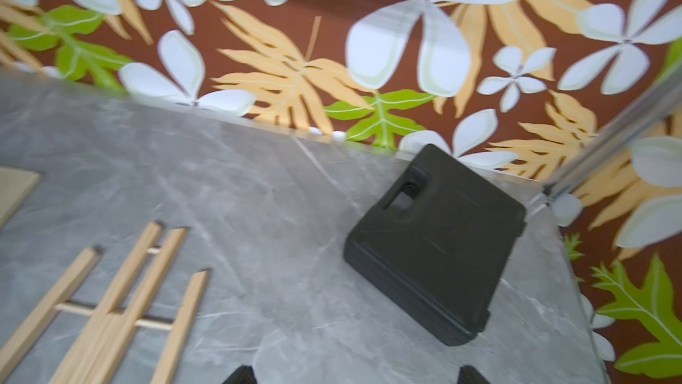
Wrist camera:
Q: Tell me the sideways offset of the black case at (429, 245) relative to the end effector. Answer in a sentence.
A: The lateral move that lines the hand up with the black case at (429, 245) is 92 millimetres to the right.
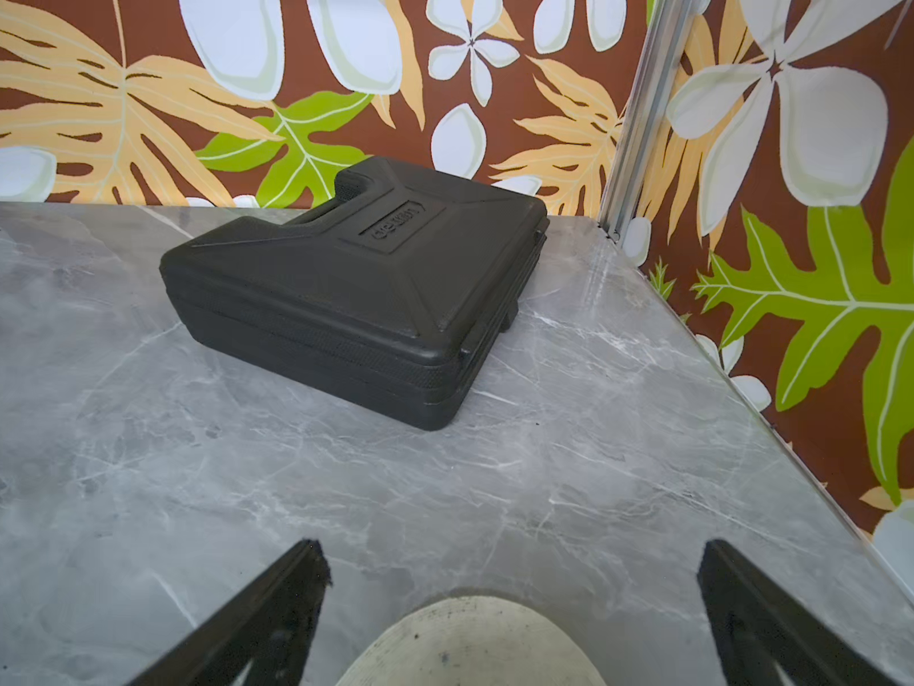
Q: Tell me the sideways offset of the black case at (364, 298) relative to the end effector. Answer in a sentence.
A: The lateral move that lines the hand up with the black case at (364, 298) is 85 millimetres to the left.
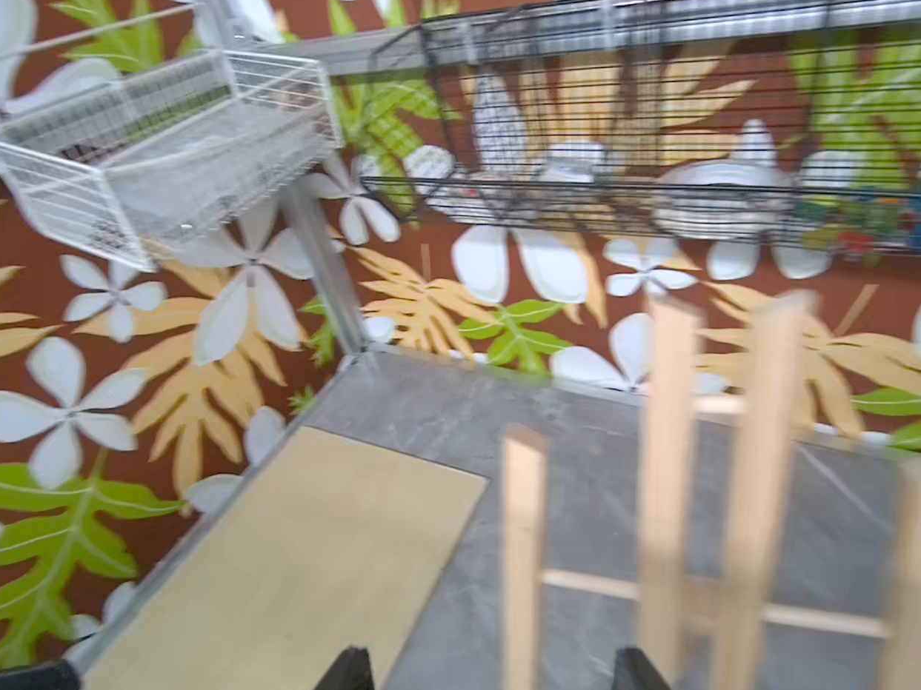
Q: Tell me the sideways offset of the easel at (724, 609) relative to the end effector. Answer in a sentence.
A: The lateral move that lines the hand up with the easel at (724, 609) is 85 millimetres to the right.
